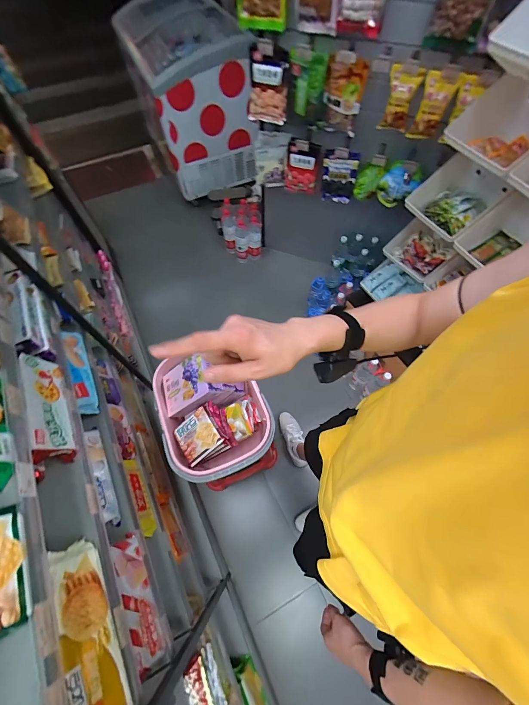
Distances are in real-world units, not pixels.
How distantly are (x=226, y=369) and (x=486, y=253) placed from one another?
1.067m

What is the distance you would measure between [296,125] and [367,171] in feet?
1.292

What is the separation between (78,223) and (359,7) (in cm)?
143.4

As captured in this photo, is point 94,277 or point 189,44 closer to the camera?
point 94,277

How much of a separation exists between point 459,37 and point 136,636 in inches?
77.86

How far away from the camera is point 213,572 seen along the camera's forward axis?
1170mm

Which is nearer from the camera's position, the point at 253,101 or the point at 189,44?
the point at 253,101

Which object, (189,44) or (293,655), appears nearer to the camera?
(293,655)

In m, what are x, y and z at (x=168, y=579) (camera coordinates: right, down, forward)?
(-0.256, 0.605, 0.782)

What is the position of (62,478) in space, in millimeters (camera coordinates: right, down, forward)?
(-405, 253, 587)

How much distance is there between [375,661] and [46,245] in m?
1.415

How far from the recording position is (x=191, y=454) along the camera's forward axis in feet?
2.685

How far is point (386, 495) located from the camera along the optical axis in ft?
1.030

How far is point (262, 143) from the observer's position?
54.83 inches

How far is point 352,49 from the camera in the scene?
1.040 metres

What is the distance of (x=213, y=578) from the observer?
1152 mm

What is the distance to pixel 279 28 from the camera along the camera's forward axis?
1.029m

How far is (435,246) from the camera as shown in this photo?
1233 millimetres

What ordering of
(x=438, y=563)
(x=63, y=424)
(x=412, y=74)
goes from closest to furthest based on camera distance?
(x=438, y=563), (x=63, y=424), (x=412, y=74)

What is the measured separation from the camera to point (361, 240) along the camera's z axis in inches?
70.82

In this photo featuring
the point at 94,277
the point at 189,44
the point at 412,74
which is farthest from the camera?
the point at 189,44

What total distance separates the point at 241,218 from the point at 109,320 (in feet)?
3.456

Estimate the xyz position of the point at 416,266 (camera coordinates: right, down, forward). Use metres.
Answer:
(0.616, -0.348, 1.188)
